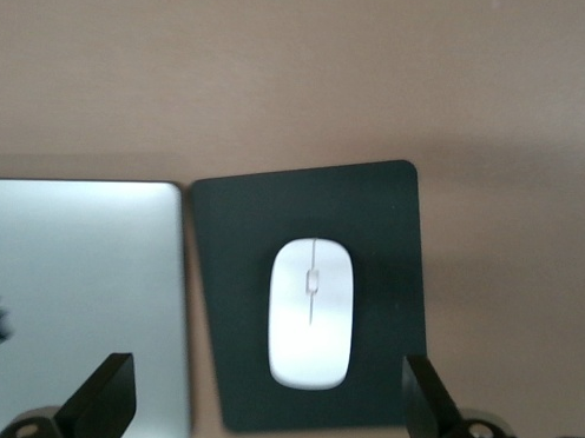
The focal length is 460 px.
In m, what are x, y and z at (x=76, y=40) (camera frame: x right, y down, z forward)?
(-0.148, -0.123, 0.310)

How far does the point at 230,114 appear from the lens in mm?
313

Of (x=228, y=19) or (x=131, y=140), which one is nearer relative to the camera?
(x=228, y=19)

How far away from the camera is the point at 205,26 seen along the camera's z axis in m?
0.30

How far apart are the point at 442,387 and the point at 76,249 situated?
0.28 m

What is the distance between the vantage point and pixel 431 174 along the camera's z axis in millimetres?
313

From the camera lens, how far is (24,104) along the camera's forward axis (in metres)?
0.32

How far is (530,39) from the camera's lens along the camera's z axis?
11.49 inches

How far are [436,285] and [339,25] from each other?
193 mm

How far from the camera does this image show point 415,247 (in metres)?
0.32

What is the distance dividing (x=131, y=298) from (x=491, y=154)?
274mm

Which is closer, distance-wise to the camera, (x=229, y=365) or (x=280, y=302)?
(x=280, y=302)

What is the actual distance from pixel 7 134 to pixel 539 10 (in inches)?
14.72

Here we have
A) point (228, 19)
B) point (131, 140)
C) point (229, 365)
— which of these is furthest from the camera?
point (229, 365)

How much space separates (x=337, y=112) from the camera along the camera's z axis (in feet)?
1.01

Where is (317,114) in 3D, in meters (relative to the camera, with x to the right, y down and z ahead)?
(0.017, -0.071, 0.310)

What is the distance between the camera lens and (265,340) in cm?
34.5

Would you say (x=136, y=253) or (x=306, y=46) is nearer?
(x=306, y=46)

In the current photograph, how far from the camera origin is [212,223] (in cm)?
32.9

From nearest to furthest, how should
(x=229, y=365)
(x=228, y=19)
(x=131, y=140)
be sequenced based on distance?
(x=228, y=19) < (x=131, y=140) < (x=229, y=365)

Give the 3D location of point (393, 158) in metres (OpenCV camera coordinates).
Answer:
(0.069, -0.042, 0.313)

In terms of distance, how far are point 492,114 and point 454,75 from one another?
0.04 meters

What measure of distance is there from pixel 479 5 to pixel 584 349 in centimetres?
25.5
